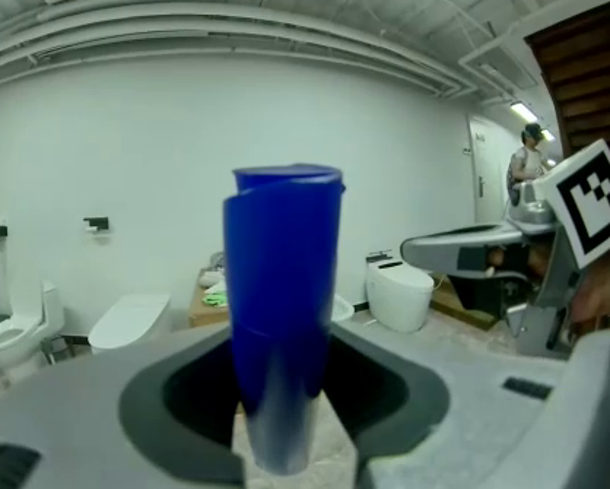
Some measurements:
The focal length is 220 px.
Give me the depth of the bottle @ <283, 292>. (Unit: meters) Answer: approx. 0.074 meters
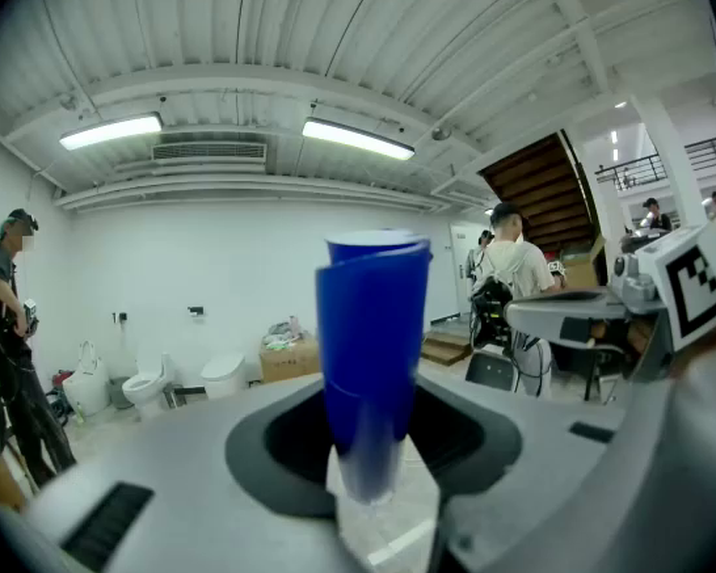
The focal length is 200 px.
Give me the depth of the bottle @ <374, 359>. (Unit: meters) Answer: approx. 0.067 meters
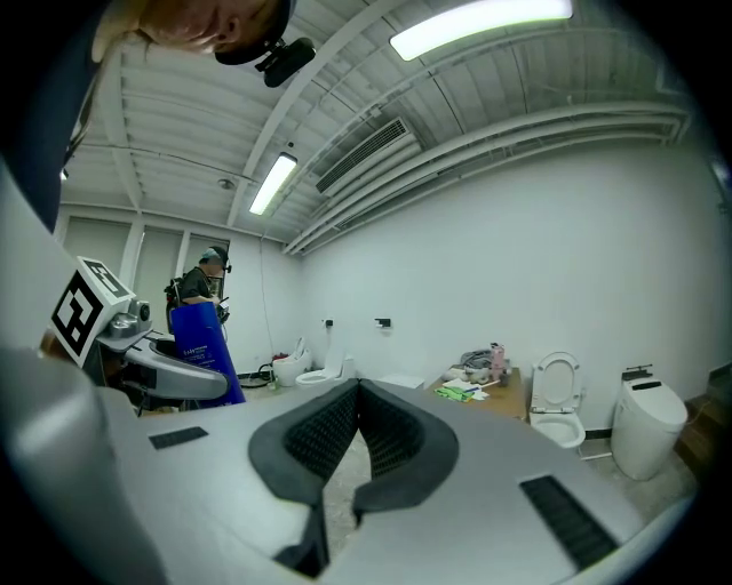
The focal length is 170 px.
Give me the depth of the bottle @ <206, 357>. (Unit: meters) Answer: approx. 0.133 meters
